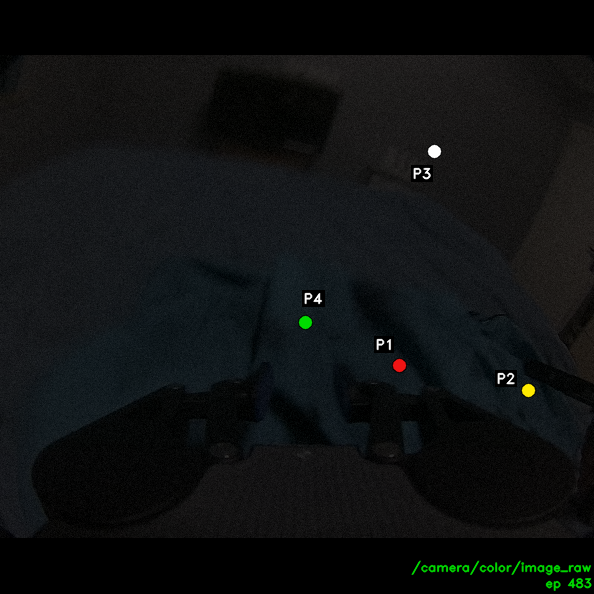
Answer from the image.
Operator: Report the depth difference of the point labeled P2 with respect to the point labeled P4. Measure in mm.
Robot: The point labeled P2 is 47 mm farther back.
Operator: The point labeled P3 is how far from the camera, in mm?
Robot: Roughly 1926 mm from the viewpoint.
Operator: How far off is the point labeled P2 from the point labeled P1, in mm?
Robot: Straight line: 269 mm.
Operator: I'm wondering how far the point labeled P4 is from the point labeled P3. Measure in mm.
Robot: Around 2435 mm.
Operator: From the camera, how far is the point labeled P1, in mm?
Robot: Roughly 275 mm.
